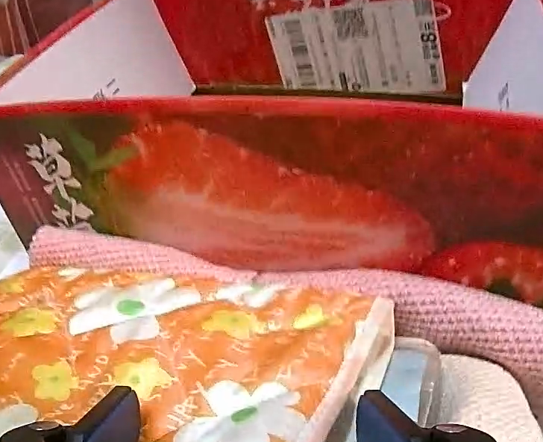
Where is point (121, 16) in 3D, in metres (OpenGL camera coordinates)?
(-0.112, 0.158, -0.397)

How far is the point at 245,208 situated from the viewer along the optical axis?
244 millimetres

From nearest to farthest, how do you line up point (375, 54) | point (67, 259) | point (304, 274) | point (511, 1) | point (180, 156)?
1. point (180, 156)
2. point (304, 274)
3. point (67, 259)
4. point (511, 1)
5. point (375, 54)

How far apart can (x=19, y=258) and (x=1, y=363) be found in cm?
22.0

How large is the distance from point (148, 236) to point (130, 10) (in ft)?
0.72

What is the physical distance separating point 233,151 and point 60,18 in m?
0.68

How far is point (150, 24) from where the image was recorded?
1.407 feet

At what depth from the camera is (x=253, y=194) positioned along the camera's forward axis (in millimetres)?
238

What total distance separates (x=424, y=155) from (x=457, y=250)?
48 mm

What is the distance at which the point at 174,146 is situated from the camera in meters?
0.23

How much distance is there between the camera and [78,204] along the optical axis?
0.28 metres

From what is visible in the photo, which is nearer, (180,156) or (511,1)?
(180,156)

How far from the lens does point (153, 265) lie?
27.1 cm

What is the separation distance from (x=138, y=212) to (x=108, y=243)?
0.03 m

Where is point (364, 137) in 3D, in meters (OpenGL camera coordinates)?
(0.034, 0.031, -0.202)

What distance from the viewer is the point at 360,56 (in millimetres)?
412

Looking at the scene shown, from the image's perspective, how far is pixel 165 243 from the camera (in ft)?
0.91

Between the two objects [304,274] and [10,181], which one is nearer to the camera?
[304,274]

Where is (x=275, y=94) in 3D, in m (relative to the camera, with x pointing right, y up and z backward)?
(0.004, 0.105, -0.457)

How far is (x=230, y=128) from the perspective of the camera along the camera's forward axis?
218 mm

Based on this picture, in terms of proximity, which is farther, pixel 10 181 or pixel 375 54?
pixel 375 54

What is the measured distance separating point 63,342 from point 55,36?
0.25 meters

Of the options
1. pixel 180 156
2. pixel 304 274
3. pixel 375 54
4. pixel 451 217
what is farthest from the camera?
pixel 375 54
